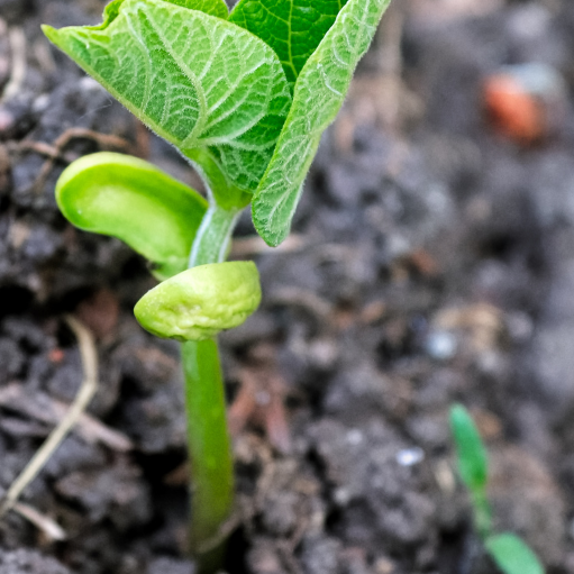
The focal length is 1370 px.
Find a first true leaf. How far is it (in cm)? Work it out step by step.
Position in the image: (187, 74)
Edges: (106, 12), (275, 142)
Apparent size = sqrt((275 - 106)^2 + (142 - 12)^2) = 213 px
Real size ≈ 2.3 cm
Depth = focal length * real size / apparent size = 1370 * 2.3 / 213 = 14.8 cm
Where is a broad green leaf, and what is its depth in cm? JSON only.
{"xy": [339, 61], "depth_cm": 14.4}
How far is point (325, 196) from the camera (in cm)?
25.2
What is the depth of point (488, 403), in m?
0.251
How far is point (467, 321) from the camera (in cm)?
25.7
